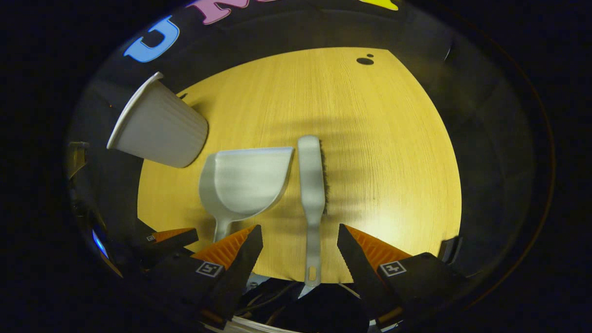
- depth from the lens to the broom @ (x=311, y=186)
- roughly 9.4 inches
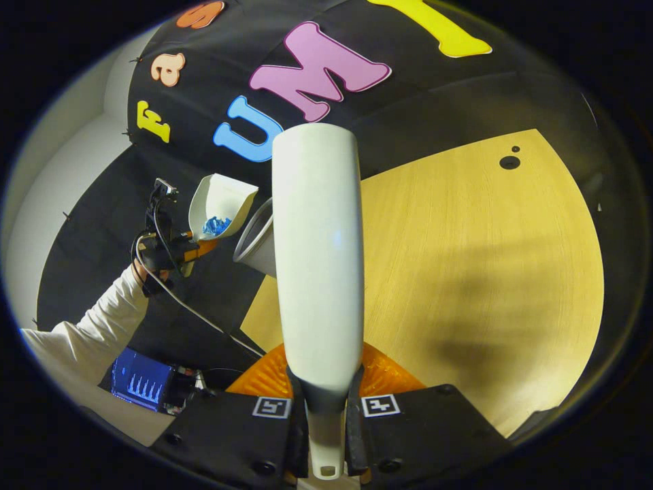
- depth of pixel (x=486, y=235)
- roughly 12.5 inches
